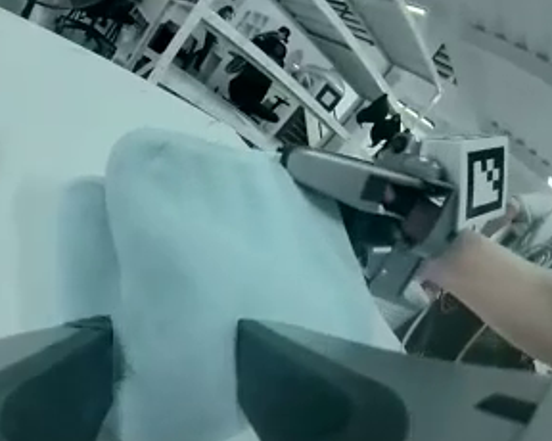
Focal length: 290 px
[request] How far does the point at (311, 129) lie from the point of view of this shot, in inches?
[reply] 233 inches.
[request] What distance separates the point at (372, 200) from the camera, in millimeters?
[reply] 223 millimeters.
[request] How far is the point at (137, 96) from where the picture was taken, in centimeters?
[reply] 41 centimeters.
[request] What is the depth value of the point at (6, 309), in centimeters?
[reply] 8 centimeters.
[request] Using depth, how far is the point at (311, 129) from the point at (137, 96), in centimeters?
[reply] 583 centimeters.
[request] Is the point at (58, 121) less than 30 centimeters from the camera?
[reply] Yes.
